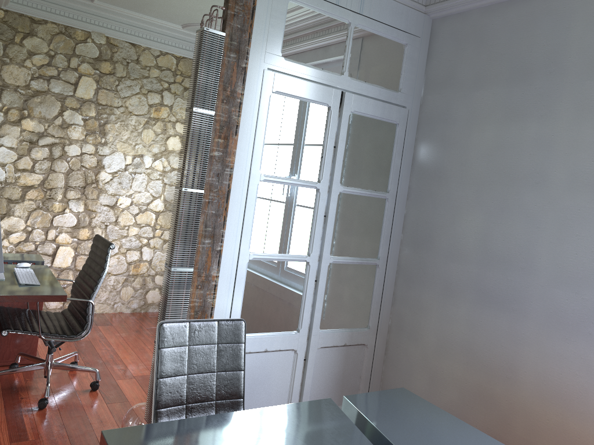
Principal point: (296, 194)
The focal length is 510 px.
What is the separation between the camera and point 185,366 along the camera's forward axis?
88.5 inches

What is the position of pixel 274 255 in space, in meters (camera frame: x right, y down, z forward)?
(-0.13, 0.34, 2.87)

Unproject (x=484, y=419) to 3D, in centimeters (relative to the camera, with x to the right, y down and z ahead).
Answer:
(100, 121, 275)

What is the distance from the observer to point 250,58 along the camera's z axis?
8.77 ft

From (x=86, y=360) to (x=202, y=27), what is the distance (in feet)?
9.25

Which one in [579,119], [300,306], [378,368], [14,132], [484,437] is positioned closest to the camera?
[484,437]

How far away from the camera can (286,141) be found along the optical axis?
112 inches

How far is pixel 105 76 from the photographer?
5096 millimetres

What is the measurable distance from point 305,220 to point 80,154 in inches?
120

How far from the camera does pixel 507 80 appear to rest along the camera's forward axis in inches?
112

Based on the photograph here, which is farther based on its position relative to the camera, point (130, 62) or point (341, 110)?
point (130, 62)

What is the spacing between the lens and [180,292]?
2579 mm

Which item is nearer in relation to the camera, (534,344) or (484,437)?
(484,437)

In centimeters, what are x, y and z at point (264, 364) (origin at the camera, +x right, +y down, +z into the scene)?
(-19, 97, 291)

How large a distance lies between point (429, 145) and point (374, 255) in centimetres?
79

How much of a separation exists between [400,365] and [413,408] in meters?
0.99

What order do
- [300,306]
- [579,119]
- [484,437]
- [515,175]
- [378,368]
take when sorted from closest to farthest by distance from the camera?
[484,437] → [579,119] → [515,175] → [300,306] → [378,368]

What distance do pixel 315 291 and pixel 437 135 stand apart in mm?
1236

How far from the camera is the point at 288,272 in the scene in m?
2.94

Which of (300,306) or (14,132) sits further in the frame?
(14,132)

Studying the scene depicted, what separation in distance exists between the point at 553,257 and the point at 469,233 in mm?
511

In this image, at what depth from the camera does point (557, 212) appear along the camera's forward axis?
253 centimetres

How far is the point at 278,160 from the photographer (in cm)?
284
